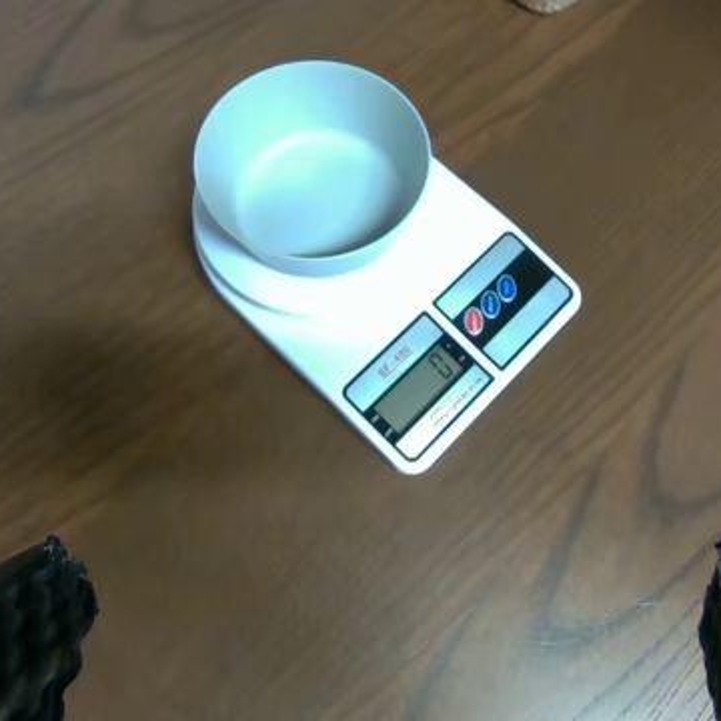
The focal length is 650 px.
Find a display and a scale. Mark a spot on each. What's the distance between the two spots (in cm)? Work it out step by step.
Display: pixel (439, 369), depth ~ 36.4 cm
Scale: pixel (407, 333), depth ~ 36.6 cm
Difference across the image ~ 2.7 cm
Depth difference = 36.6 - 36.4 = 0.2 cm
Distance = sqrt(difference across the image**2 + depth difference**2) = sqrt(2.7**2 + 0.2**2) = 2.7 cm
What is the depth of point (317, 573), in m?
0.34
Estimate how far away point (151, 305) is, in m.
0.39
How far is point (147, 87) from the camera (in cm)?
44.0
